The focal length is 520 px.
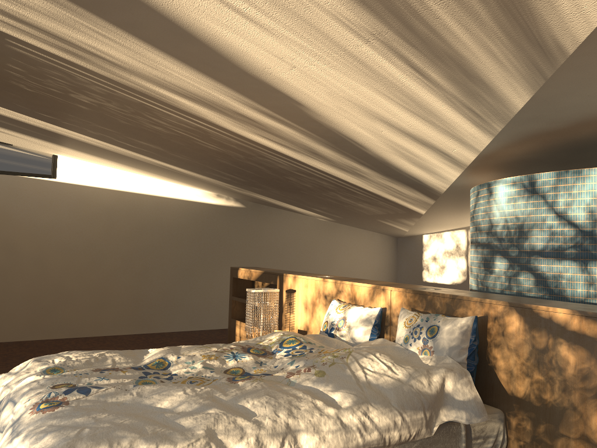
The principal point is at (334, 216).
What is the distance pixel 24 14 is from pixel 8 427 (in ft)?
6.56

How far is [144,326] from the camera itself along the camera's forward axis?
6.91 metres

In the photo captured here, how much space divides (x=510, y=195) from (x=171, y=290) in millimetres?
5120

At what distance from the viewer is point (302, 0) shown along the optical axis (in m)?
2.11

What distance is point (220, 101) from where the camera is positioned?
349cm

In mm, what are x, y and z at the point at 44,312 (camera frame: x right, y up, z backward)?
(-3557, -1182, -6306)

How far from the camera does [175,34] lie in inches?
103

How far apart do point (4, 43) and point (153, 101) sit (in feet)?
3.09

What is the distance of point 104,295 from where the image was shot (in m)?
6.67

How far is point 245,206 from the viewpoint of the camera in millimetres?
7735

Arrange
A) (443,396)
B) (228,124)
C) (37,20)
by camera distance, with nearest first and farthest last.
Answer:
(443,396)
(37,20)
(228,124)

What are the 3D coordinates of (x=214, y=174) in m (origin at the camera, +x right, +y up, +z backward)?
(-1.42, 0.50, -6.08)

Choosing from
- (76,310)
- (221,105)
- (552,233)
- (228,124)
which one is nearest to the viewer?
(552,233)

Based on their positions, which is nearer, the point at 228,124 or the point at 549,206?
the point at 549,206

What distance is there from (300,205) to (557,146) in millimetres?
4263

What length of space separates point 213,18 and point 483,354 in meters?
2.09

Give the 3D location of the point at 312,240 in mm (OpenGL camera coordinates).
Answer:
(-352, -393, -8319)

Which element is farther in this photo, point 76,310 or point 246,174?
point 76,310

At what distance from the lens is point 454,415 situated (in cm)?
224

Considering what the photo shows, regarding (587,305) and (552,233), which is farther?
(552,233)

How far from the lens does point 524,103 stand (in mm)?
2753

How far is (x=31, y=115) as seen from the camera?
4.72 metres

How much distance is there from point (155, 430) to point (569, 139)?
3023mm
